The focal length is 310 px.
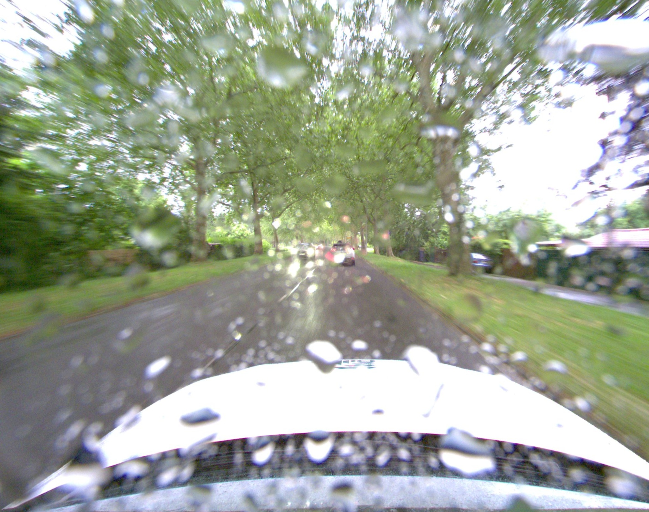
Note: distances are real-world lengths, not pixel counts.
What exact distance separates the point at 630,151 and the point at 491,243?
10.2 metres

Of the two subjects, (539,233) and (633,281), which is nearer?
(633,281)

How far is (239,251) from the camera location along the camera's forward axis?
1742 inches

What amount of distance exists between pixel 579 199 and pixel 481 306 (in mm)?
11458

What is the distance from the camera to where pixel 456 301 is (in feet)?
22.9

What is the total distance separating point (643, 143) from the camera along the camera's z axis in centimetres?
1107

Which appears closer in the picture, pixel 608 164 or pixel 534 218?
pixel 608 164

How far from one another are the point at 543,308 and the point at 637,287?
788cm

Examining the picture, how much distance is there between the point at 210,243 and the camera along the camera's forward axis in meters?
36.2

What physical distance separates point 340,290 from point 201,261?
13163 millimetres

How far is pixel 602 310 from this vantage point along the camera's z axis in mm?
6613

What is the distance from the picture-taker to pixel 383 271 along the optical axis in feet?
52.3

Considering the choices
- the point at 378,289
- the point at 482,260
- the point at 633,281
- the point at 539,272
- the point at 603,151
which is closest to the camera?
the point at 378,289

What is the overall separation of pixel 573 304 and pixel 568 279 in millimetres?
9254

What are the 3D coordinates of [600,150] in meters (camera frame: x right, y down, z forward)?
(11.24, -4.26, 11.89)

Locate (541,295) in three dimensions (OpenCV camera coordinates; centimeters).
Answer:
(593, 107, 824)

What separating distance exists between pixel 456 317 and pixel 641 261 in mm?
10239

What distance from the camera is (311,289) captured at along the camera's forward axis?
10343 mm

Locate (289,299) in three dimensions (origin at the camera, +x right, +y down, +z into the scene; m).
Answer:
(-0.90, 1.13, 8.41)

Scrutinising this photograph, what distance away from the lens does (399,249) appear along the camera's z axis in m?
54.1

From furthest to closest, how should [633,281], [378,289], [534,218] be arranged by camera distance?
[534,218] > [633,281] > [378,289]

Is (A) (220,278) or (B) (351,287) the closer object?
(B) (351,287)

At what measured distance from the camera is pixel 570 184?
1313 cm
